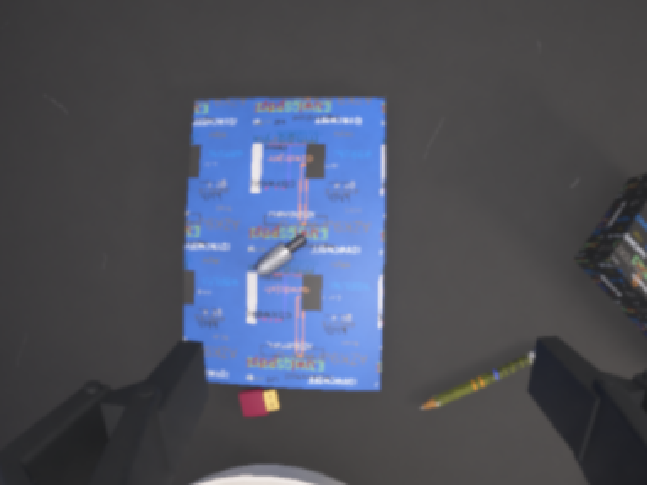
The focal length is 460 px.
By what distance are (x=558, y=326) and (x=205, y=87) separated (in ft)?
1.069

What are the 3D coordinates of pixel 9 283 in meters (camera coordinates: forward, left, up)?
(0.345, 0.278, -0.037)

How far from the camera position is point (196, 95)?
33.9cm

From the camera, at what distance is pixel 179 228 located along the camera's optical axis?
1.100 ft

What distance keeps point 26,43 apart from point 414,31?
1.181 ft

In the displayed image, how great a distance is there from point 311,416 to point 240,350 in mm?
71

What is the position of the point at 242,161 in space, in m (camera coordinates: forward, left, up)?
(0.321, 0.057, 0.057)

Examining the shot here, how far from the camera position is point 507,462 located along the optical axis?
0.311 meters

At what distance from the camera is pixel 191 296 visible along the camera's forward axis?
32.0 cm

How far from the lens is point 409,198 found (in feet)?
1.066

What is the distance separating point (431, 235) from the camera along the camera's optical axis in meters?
0.323

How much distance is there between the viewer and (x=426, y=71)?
0.328 meters

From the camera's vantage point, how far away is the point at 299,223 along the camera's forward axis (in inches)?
12.47
